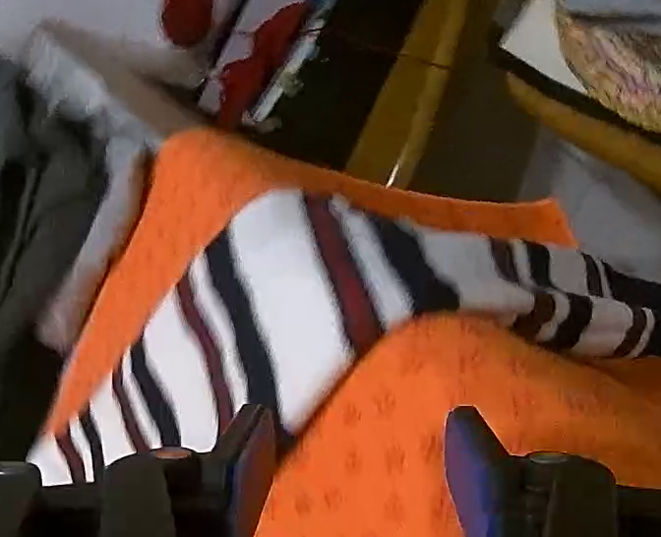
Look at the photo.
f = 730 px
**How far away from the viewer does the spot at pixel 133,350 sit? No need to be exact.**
About 398 mm

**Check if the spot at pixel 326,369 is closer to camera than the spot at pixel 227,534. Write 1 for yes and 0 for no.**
0

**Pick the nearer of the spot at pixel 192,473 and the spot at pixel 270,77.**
The spot at pixel 192,473

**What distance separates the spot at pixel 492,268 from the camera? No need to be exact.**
About 324 mm

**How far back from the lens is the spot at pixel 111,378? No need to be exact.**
About 415 mm

